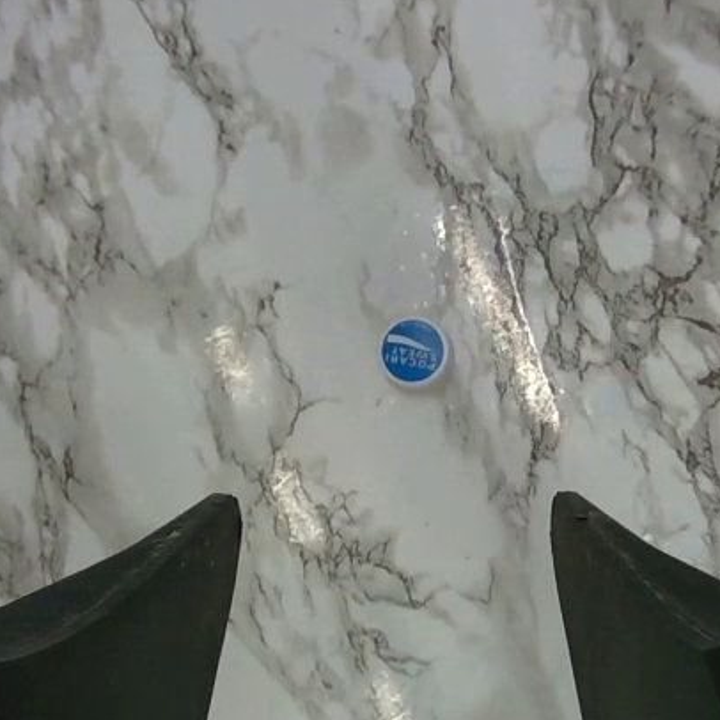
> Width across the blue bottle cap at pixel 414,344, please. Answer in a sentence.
For the blue bottle cap at pixel 414,344, the width is 2.7 centimeters.
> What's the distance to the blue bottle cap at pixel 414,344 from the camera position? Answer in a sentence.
In this image, the depth of the blue bottle cap at pixel 414,344 is roughly 27.5 centimeters.
